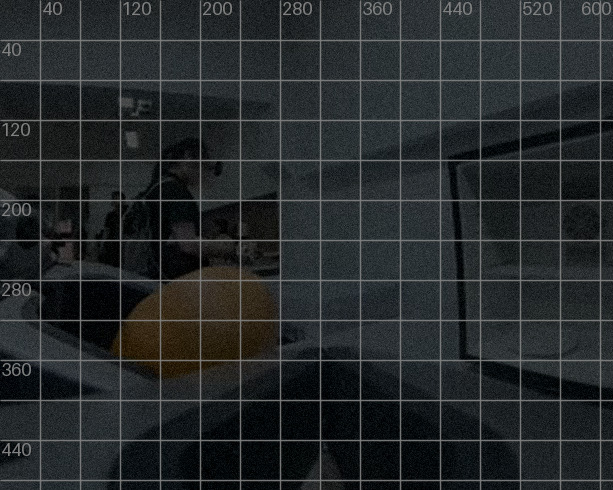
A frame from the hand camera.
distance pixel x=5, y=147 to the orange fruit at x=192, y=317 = 243.9 inches
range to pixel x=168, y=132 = 194.0 inches
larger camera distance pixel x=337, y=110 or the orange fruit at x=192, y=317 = pixel x=337, y=110
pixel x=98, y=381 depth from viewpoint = 4.4 inches
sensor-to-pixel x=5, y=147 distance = 160.3 inches
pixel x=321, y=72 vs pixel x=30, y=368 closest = pixel x=30, y=368
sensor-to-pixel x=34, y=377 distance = 4.2 inches
